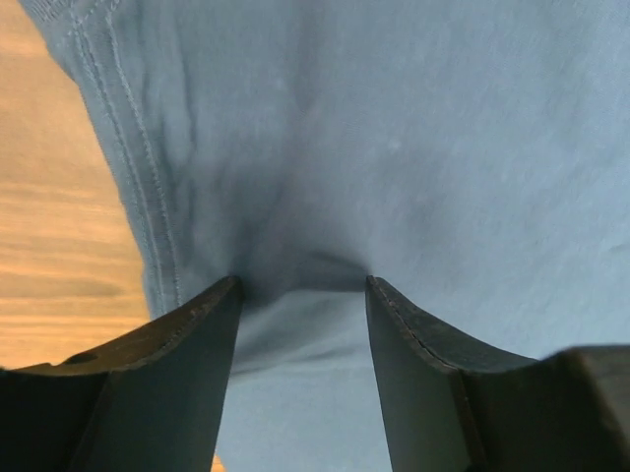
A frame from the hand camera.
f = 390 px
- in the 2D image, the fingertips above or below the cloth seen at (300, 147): below
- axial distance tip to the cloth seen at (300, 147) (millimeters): 22
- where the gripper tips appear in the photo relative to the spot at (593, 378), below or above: above
